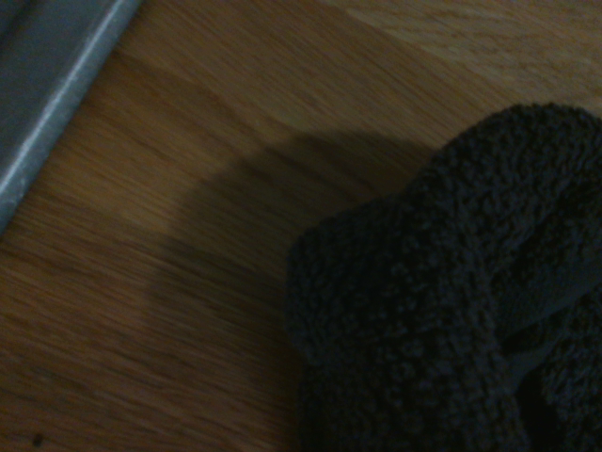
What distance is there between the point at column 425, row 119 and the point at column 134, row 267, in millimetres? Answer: 111 mm
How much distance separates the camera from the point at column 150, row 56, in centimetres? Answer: 18.5 cm
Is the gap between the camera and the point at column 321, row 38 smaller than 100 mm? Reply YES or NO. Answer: NO
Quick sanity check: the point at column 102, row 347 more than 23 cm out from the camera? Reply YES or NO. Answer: NO
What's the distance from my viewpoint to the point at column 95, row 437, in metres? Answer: 0.151 m
